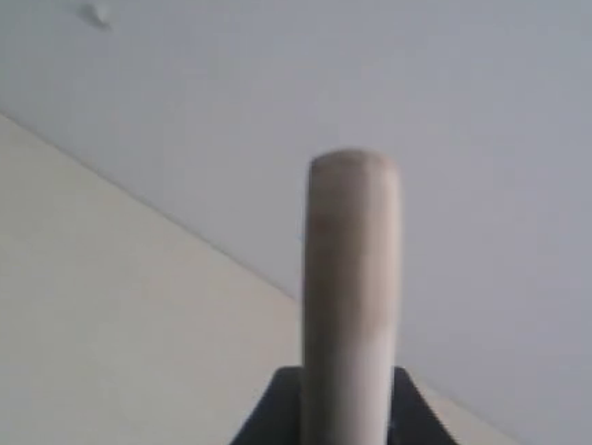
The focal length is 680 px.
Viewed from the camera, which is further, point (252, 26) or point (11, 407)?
point (252, 26)

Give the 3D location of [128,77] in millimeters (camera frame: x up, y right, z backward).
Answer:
(114, -131, -547)

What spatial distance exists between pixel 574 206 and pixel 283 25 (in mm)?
257

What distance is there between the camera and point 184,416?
1.514 ft

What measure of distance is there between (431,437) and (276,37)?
1.459ft

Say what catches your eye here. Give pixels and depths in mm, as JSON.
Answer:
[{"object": "paint brush", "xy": [352, 271], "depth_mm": 74}]

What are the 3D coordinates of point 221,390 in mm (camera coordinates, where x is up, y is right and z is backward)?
(-122, -53, -494)

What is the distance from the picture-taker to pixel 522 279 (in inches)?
21.45

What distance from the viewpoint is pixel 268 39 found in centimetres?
50.5

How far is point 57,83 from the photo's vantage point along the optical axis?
0.564 m

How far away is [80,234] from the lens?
538 millimetres

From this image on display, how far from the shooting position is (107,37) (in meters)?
0.535

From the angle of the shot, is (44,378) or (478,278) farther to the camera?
(478,278)

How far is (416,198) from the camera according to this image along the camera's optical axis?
1.754ft

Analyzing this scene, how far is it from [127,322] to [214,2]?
0.790 feet

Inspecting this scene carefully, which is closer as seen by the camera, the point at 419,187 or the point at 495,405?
the point at 419,187

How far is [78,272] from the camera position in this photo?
1.669ft

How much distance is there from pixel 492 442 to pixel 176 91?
41.3cm
